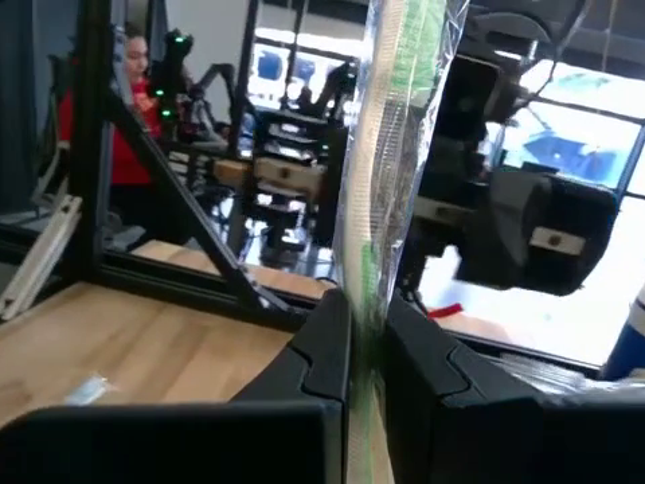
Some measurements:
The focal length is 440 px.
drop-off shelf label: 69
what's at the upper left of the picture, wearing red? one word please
person

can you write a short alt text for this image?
a black gripper holds a long item in clear plastic wrap above a wooden surface.

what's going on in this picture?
a gripper is holding up a plastic-wrapped item with green and cream colours in a workshop-like room, with robotic equipment, big bright windows and a person in red in the background.

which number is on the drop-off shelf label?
the drop-off shelf label is 69.

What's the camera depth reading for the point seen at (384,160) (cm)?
9.5 centimetres

